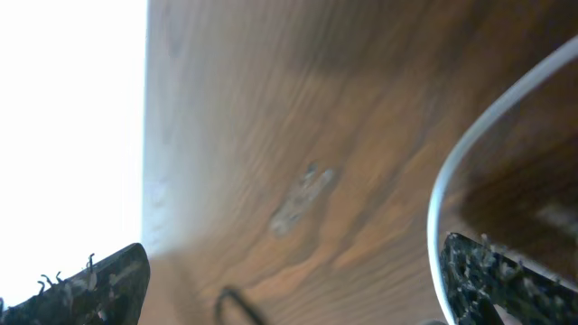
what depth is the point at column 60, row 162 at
The distance from the camera to the point at column 60, row 162 comes out to 0.482m.

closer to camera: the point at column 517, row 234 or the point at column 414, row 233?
Of the point at column 517, row 234 and the point at column 414, row 233, the one in front from the camera's view is the point at column 517, row 234.

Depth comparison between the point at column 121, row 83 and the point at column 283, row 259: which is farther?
In terms of distance to the camera, between the point at column 121, row 83 and the point at column 283, row 259 the larger belongs to the point at column 121, row 83.

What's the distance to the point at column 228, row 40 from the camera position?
The point at column 228, row 40 lies at roughly 0.207m from the camera.

